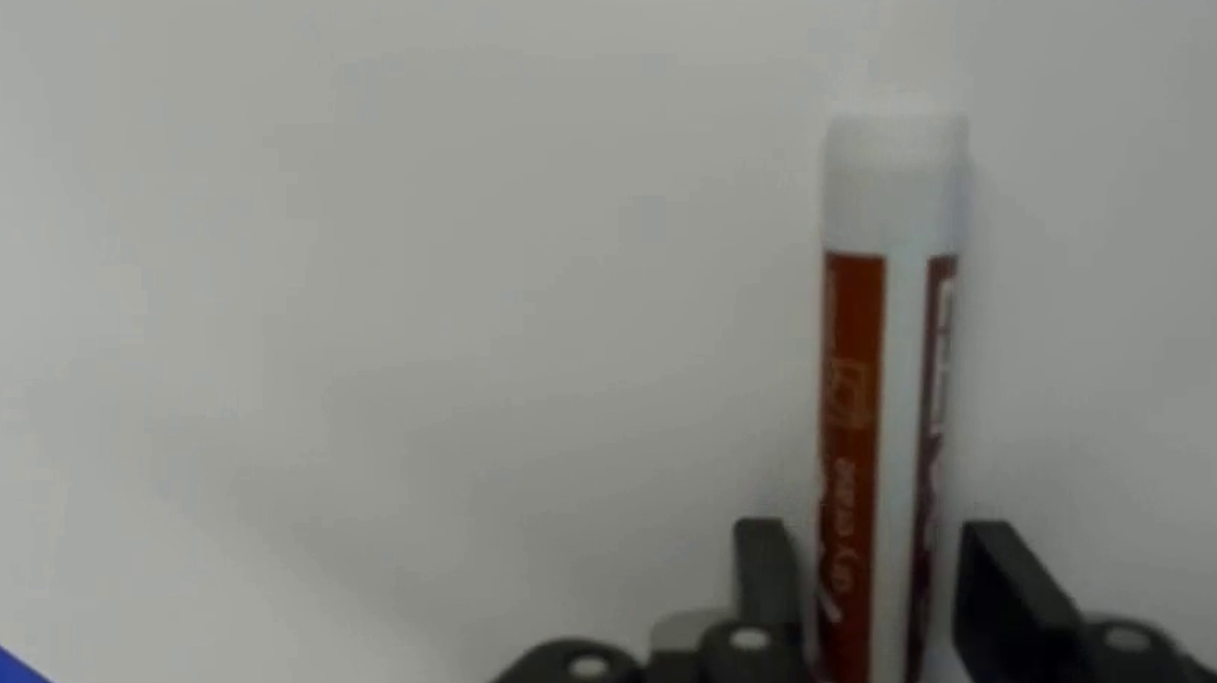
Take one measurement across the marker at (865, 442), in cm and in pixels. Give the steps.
True size: about 1.8 cm
Edges: (817, 439), (944, 448)
Size in pixels = sqrt((944 - 817)^2 + (448 - 439)^2) = 127 px
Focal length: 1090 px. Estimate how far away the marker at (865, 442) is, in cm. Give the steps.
Depth = focal length * true size / size in pixels = 1090 * 1.8 / 127 = 15.4 cm
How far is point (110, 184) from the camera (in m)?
0.17
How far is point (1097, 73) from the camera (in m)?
0.15
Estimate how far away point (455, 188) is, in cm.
16.0
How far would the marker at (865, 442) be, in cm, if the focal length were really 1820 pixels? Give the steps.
Depth = focal length * true size / size in pixels = 1820 * 1.8 / 127 = 25.8 cm
